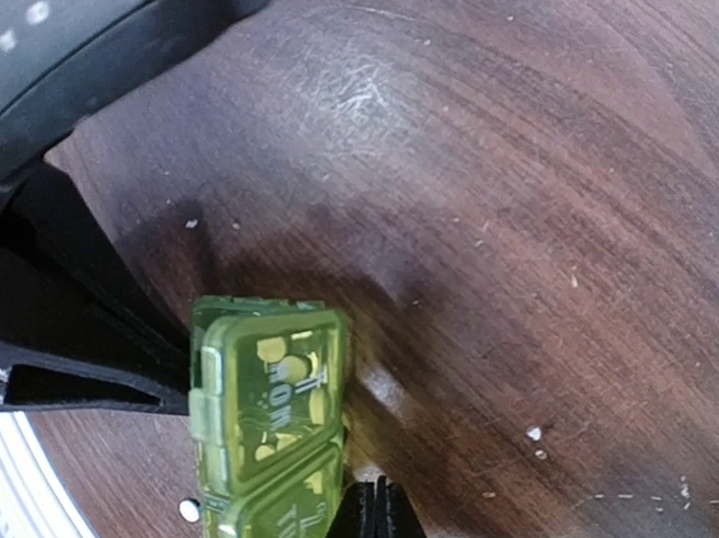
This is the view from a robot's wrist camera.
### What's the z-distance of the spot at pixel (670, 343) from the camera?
8.8 cm.

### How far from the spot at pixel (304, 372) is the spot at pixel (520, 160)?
7.4 cm.

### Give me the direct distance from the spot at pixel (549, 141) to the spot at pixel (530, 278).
3.6 cm.

